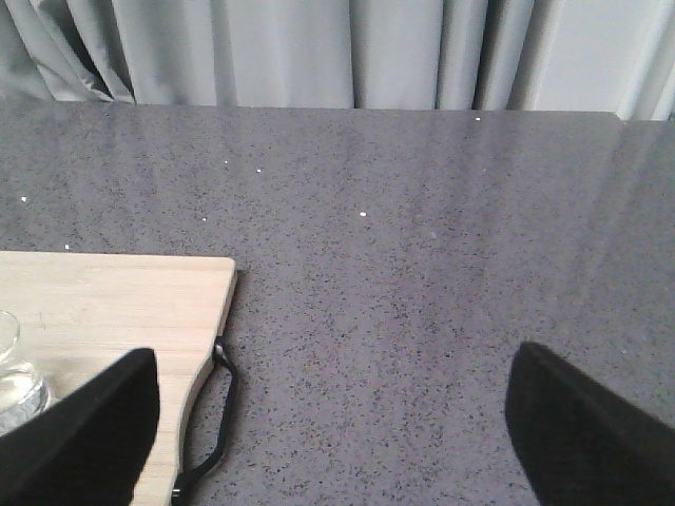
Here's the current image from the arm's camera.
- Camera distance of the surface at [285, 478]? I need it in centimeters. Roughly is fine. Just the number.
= 30
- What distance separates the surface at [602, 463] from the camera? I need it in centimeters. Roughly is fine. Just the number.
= 8
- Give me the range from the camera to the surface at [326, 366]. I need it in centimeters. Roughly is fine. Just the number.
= 37
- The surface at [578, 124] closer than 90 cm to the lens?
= Yep.
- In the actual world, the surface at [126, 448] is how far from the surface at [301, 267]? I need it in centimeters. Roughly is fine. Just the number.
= 35
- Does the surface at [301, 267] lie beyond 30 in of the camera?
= Nope.
